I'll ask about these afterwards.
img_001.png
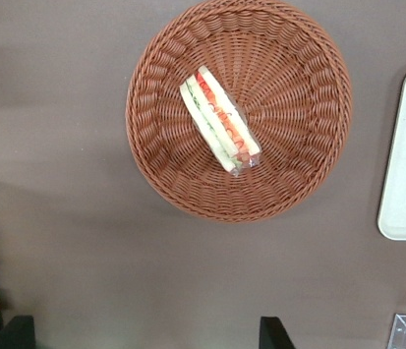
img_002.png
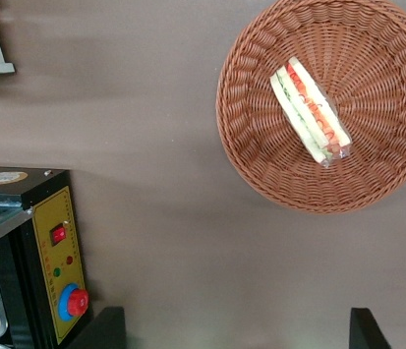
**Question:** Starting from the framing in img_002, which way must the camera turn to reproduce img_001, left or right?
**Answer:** right

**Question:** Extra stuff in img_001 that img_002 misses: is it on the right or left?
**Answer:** right

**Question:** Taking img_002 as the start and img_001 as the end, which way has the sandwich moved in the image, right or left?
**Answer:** left

